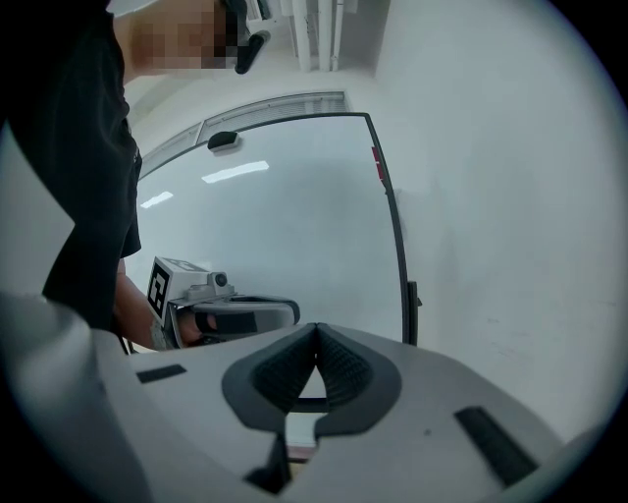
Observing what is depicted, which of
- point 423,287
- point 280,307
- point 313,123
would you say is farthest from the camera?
point 423,287

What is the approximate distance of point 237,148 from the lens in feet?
1.367

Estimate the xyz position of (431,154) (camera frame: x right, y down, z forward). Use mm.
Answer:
(548, -458, 521)

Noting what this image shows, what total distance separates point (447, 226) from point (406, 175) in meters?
0.280

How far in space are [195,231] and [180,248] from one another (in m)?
0.088

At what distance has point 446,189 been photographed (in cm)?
49.8

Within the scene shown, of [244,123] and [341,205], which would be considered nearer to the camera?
[341,205]

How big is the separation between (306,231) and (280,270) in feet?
0.395

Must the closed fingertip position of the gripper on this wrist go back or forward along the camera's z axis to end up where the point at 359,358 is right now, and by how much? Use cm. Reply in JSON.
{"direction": "back", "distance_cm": 4.7}

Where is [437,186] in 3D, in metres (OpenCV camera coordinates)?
(0.539, -0.289, 0.517)

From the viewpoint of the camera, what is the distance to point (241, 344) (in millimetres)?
65

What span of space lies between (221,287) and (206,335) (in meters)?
0.067

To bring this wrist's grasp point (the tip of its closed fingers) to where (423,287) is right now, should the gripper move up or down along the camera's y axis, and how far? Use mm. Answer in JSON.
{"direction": "down", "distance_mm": 85}

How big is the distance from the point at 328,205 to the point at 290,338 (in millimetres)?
347

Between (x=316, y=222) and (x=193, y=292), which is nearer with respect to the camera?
(x=193, y=292)

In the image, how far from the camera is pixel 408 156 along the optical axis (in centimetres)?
54.5

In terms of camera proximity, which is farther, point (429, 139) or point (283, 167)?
point (429, 139)

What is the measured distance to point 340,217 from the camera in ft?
1.228

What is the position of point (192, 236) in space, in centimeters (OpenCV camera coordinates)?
(-39.2, -4.8, 39.2)

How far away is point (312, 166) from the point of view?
393 mm

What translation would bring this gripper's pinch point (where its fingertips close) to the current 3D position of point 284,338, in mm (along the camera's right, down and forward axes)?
(-12, -1, -26)

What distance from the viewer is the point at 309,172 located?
39.2 cm

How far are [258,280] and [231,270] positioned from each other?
8.7 cm

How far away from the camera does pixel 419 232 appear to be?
1.670 feet

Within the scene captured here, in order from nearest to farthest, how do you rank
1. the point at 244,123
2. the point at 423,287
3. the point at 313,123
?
1. the point at 313,123
2. the point at 423,287
3. the point at 244,123

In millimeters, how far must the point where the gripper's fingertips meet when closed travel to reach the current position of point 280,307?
36

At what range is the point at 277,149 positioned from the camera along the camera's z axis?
406mm
